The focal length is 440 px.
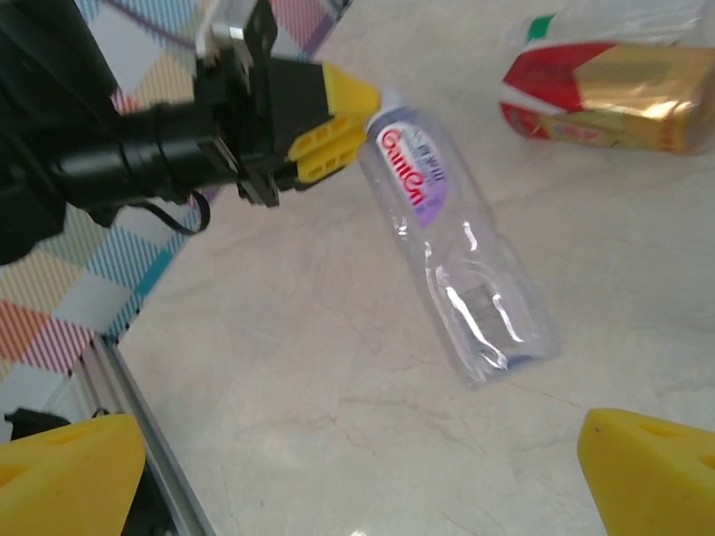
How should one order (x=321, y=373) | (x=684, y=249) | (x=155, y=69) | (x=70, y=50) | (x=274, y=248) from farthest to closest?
(x=155, y=69), (x=274, y=248), (x=321, y=373), (x=684, y=249), (x=70, y=50)

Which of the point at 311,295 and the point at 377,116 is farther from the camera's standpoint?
the point at 311,295

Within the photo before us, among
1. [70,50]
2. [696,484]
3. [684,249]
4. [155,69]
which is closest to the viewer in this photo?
[696,484]

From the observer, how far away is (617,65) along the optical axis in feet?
0.96

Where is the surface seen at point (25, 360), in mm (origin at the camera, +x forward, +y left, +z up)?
(674, 507, -141)

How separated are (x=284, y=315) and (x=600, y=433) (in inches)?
16.03

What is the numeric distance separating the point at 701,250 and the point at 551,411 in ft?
0.45

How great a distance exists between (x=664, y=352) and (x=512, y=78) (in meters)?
0.23

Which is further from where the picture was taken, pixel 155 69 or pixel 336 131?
pixel 155 69

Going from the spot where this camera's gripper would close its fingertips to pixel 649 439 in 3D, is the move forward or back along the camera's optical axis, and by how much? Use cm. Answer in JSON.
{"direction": "back", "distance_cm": 1.9}

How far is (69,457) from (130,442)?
0.059 ft

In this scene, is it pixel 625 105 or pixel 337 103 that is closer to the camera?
pixel 337 103

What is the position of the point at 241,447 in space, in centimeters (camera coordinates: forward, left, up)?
(42.4, 10.7, -17.3)

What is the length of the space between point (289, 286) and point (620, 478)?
1.406 ft

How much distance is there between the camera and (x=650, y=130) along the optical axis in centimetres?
27.7

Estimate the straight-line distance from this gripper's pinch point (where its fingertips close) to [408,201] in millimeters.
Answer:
176

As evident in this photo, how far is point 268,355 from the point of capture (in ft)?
1.51

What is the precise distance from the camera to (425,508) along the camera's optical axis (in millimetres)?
300

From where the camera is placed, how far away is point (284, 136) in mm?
246

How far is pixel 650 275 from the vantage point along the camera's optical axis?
28.4 centimetres

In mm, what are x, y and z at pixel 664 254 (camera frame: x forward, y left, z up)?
(285, -204, 10)

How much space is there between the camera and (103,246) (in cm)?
69.1

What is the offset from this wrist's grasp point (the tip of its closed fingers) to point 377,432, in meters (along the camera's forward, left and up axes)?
(0.254, -0.018, -0.094)

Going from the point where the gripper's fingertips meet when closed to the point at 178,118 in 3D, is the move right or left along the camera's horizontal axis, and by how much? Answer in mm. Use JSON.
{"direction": "left", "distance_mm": 102}

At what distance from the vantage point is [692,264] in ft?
0.90

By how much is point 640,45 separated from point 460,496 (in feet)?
1.07

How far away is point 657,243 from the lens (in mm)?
290
